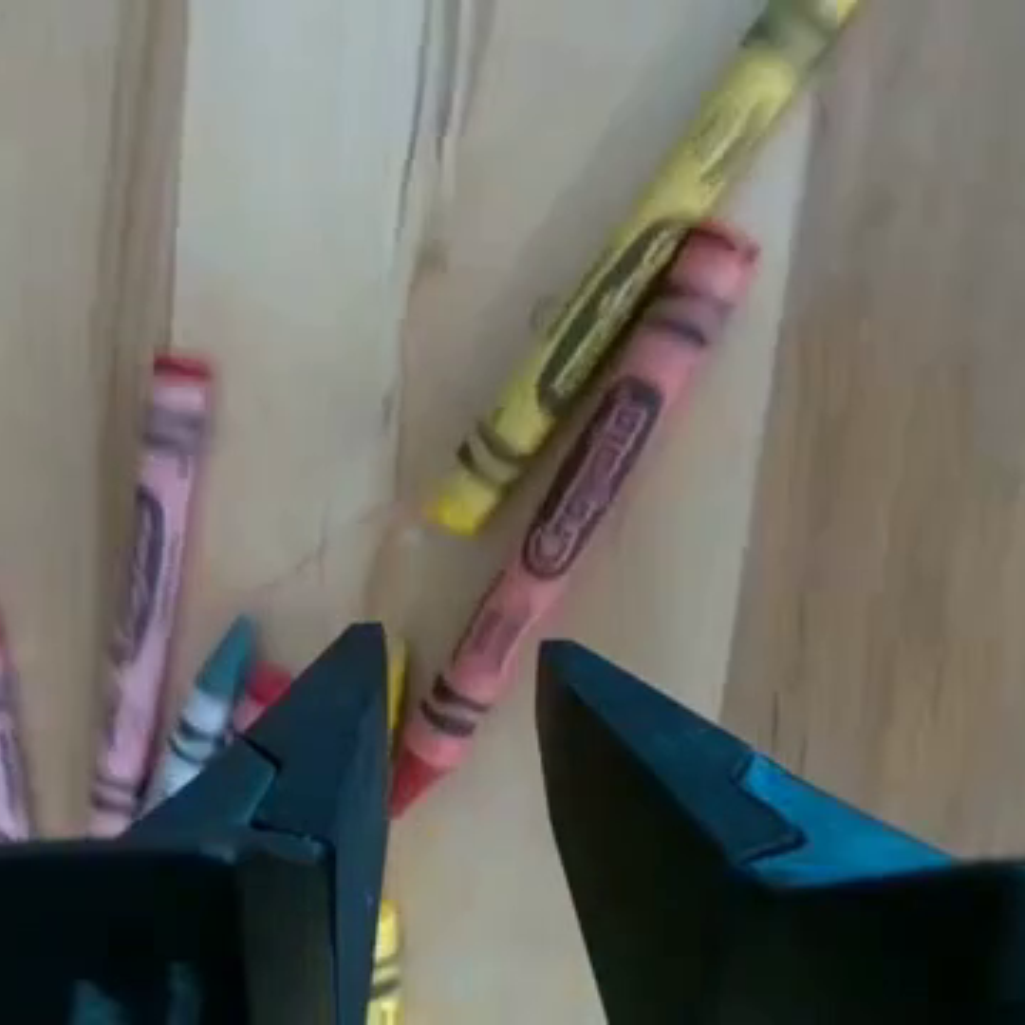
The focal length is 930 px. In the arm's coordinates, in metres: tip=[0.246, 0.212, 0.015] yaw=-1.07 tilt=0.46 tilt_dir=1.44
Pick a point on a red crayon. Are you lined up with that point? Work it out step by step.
Red crayon: pixel (451, 698)
Where the gripper would land: (529, 634)
Error right in the image ≈ -0.012 m
Error up in the image ≈ -0.011 m
Image right, in the arm's axes = (cos(yaw), sin(yaw)) = (cos(-1.07), sin(-1.07)) = (0.480, -0.877)
Image up, in the arm's axes = (-sin(yaw), cos(yaw)) = (0.877, 0.480)
Move = error right · image right + error up · image up = -0.012 · (0.480, -0.877) + (-0.011) · (0.877, 0.480) = (-0.015, 0.005) m
Goal = tip + move = (0.246, 0.212) + (-0.015, 0.005) = (0.231, 0.217) m
Length of the move = √((-0.015)² + 0.005²) = 0.016 m
Lined up (within 0.02 m)? 0.016 < 0.02, so yes
